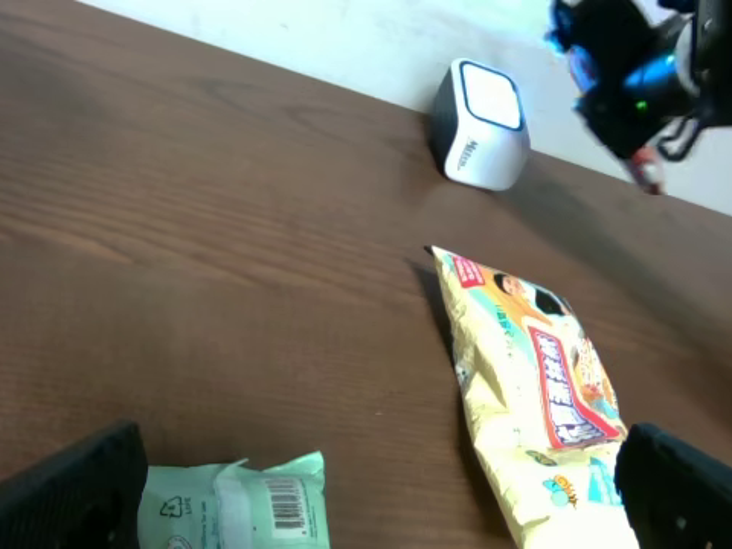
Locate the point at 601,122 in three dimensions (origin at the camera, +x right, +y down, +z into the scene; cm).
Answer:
(18.8, -12.1, 38.7)

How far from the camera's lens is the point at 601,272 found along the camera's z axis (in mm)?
491

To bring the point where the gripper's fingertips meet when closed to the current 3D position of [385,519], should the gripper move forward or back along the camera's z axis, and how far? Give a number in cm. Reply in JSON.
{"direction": "forward", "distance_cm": 14.2}

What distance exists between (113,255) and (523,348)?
0.25 m

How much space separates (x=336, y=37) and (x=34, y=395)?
0.46 metres

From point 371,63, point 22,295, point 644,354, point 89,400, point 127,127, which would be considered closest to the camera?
point 89,400

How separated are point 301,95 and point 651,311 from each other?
41.3cm

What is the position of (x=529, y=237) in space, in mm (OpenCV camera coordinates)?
(162, -37, 486)

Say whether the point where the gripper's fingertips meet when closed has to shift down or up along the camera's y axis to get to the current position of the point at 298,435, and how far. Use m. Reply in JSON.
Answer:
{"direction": "down", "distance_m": 0.048}

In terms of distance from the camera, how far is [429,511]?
0.25m

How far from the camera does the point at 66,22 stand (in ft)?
1.47

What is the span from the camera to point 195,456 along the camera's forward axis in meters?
0.23

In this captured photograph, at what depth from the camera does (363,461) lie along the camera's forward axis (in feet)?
0.83

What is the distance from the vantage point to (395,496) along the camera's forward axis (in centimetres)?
24.7

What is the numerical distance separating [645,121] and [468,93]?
0.18m

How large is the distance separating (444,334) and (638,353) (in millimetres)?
193

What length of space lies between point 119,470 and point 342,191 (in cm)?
34.9

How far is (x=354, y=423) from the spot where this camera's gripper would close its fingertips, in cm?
17.9

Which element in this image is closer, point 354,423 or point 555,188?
point 354,423

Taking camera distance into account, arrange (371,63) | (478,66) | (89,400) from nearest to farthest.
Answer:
(89,400)
(478,66)
(371,63)

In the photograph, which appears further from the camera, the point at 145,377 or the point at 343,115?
the point at 343,115

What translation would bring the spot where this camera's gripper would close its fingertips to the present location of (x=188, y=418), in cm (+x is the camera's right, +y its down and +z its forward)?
(-8.6, 3.5, 14.1)

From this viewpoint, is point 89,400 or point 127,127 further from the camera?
point 127,127

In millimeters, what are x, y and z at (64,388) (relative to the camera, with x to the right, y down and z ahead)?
(-136, 51, 226)

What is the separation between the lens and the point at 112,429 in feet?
0.29

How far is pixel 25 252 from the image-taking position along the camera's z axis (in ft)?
0.88

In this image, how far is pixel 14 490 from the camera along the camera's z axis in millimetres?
67
